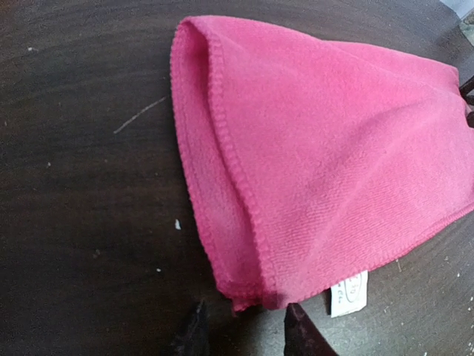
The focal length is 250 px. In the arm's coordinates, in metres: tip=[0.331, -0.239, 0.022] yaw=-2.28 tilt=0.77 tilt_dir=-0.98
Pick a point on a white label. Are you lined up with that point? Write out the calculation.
White label: pixel (348, 293)
Spot straight below the gripper: (242, 311)
Gap right in the image ≈ 0.058 m
Gap up in the image ≈ 0.003 m
Image right, in the arm's axes = (cos(yaw), sin(yaw)) = (cos(-2.28), sin(-2.28)) = (-0.651, -0.759)
Image up, in the arm's axes = (-sin(yaw), cos(yaw)) = (0.759, -0.651)
Move = gap right × image right + gap up × image up = 0.058 × (-0.651, -0.759) + 0.003 × (0.759, -0.651) = (-0.035, -0.046) m
Target = tip + move = (0.331, -0.239) + (-0.035, -0.046) = (0.296, -0.285) m
Distance to move = √((-0.035)² + (-0.046)²) = 0.058 m
Lined up (within 0.02 m)? 0.058 ≥ 0.02, so no
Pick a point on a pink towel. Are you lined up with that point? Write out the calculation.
Pink towel: pixel (326, 151)
Spot straight below the gripper: (242, 311)
Gap right in the image ≈ 0.038 m
Gap up in the image ≈ 0.074 m
Image right, in the arm's axes = (cos(yaw), sin(yaw)) = (cos(-2.28), sin(-2.28)) = (-0.651, -0.759)
Image up, in the arm's axes = (-sin(yaw), cos(yaw)) = (0.759, -0.651)
Move = gap right × image right + gap up × image up = 0.038 × (-0.651, -0.759) + 0.074 × (0.759, -0.651) = (0.031, -0.077) m
Target = tip + move = (0.331, -0.239) + (0.031, -0.077) = (0.362, -0.316) m
Distance to move = √(0.031² + (-0.077)²) = 0.083 m
Lined up (within 0.02 m)? 0.083 ≥ 0.02, so no
